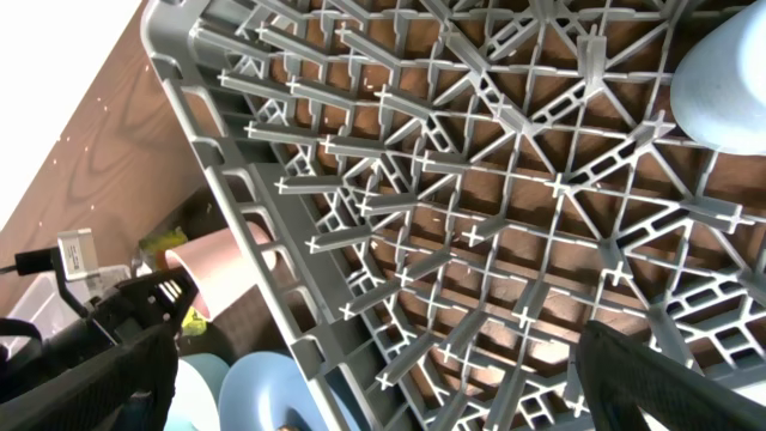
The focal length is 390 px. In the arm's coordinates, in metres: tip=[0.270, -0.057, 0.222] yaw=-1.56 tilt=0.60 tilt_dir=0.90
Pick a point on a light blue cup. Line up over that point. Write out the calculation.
Light blue cup: pixel (719, 78)
Spot straight below the gripper: (522, 242)
Error right in the image ≈ 0.093 m
Error up in the image ≈ 0.090 m
Image right, in the arm's axes = (cos(yaw), sin(yaw)) = (cos(-1.56), sin(-1.56)) = (0.011, -1.000)
Image up, in the arm's axes = (-sin(yaw), cos(yaw)) = (1.000, 0.011)
Move = error right * image right + error up * image up = 0.093 * (0.011, -1.000) + 0.090 * (1.000, 0.011) = (0.091, -0.092) m
New position = tip + move = (0.270, -0.057) + (0.091, -0.092) = (0.361, -0.149) m
Distance to move = sqrt(0.091^2 + (-0.092)^2) = 0.129 m
Lined up already (within 0.02 m)? 0.129 >= 0.02, so no
